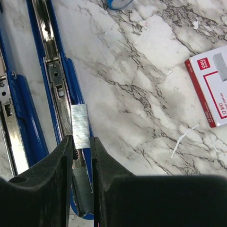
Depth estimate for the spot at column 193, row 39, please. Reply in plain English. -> The depth is 213 mm.
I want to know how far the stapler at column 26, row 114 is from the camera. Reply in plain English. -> 186 mm.
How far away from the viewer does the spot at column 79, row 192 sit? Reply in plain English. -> 161 mm.
